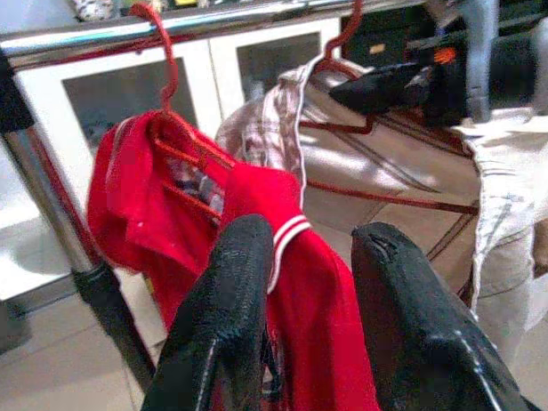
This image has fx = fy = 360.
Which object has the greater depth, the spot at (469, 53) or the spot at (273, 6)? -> The spot at (273, 6).
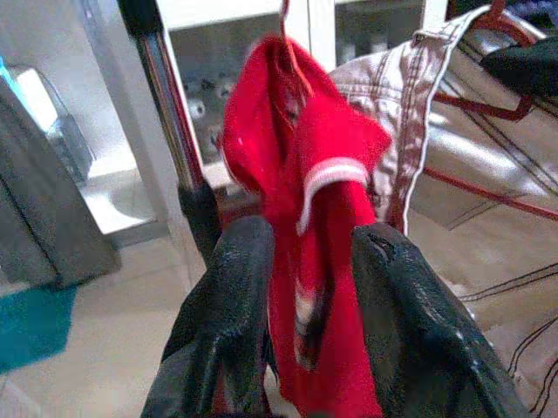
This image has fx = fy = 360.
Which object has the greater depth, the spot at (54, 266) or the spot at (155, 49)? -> The spot at (54, 266).
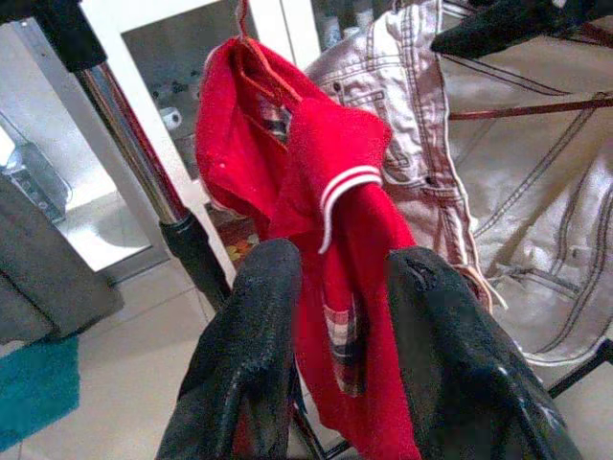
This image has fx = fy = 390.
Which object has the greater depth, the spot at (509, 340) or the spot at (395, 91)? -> The spot at (395, 91).
